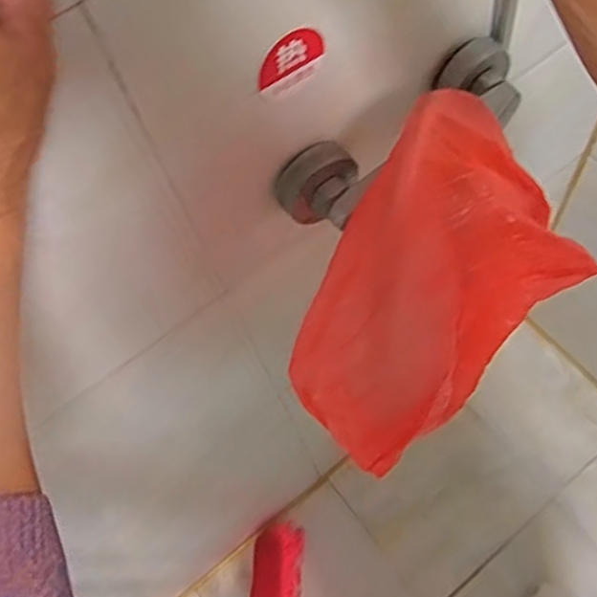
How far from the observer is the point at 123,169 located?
0.392 m

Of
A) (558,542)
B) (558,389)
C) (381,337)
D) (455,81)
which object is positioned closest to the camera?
(381,337)

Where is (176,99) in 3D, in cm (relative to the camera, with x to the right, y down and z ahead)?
(-6.5, -10.7, 36.9)

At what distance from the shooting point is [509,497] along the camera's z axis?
1288 millimetres

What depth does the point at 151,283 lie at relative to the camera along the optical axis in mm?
503

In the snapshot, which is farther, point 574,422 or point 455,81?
point 574,422

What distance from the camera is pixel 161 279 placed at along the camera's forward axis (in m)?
0.506

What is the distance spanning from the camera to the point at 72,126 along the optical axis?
343 millimetres

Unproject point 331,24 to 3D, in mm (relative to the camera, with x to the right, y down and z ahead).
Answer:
(20, -165, 404)

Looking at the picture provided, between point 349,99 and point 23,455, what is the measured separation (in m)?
0.305

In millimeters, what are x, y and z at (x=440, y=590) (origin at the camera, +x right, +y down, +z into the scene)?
(243, 495, 1214)

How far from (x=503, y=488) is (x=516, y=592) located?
0.615 ft

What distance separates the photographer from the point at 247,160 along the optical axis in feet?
1.475

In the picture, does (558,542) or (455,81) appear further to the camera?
(558,542)

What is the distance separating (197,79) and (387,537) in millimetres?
1059

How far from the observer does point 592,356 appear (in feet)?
4.480

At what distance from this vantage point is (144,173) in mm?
403

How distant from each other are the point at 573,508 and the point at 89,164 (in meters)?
1.166

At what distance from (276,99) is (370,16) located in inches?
3.18

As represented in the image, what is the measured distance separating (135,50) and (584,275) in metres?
0.315

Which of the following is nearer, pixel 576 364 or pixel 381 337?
pixel 381 337

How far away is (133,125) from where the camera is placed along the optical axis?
0.367m

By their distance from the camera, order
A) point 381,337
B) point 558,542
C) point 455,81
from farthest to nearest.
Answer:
point 558,542, point 455,81, point 381,337
